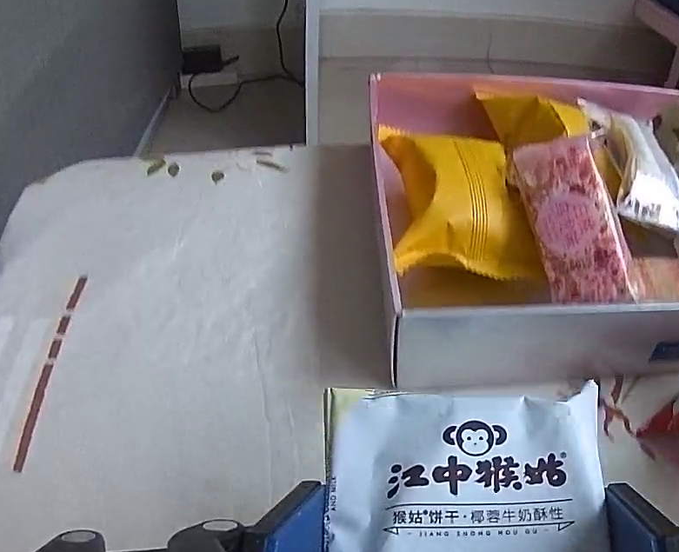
* **camera-to-surface at 6,381 distance:** 265mm
* **farthest of the surface at 579,103 and the surface at 271,105:** the surface at 271,105
* **the surface at 203,222 camera depth:** 335mm
* **distance between the surface at 271,105 and the surface at 579,103:** 767mm
